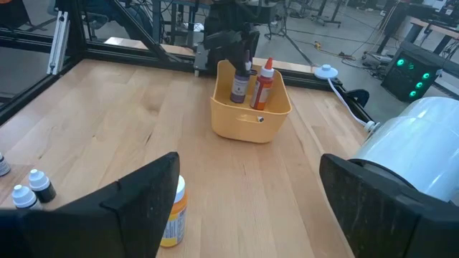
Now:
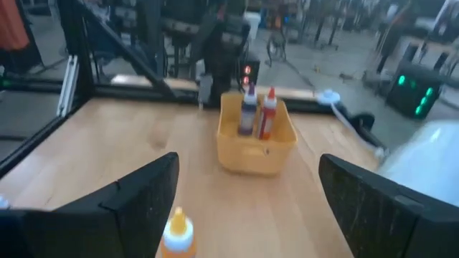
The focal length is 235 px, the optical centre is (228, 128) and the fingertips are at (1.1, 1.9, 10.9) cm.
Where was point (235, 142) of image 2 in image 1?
[229, 111]
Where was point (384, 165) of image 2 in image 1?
[372, 138]
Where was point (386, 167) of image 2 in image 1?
[375, 140]
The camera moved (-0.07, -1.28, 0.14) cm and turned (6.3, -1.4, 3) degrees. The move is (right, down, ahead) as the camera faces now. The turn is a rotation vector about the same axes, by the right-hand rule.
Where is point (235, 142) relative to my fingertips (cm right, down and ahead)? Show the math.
Same point in image 1: (229, 111)
Lens distortion: small
Corrected for the turn = (229, 111) rotated by (-6.3, 1.4, -3) degrees = (235, 137)
Parallax in y = 137 − 142 = -5 px, too small to triangulate
Depth ≈ 37.8 cm
Right of the camera ≈ 1.1 cm
Down from the camera ≈ 2.4 cm
From the fingertips = (right, down, depth) − fingertips = (1.1, 2.4, 37.8) − (1.1, 1.9, 10.9) = (0.0, 0.5, 26.9) cm
Between the fingers? no
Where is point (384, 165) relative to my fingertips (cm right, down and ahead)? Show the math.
Same point in image 1: (372, 138)
Lens distortion: small
Corrected for the turn = (372, 138) rotated by (-6.3, 1.4, -3) degrees = (382, 157)
Parallax in y = 157 − 165 = -8 px, too small to triangulate
Depth ≈ 29.1 cm
Right of the camera ≈ 19.5 cm
Down from the camera ≈ 4.8 cm
From the fingertips = (right, down, depth) − fingertips = (19.5, 4.8, 29.1) − (1.1, 1.9, 10.9) = (18.4, 2.9, 18.2) cm
Between the fingers? no
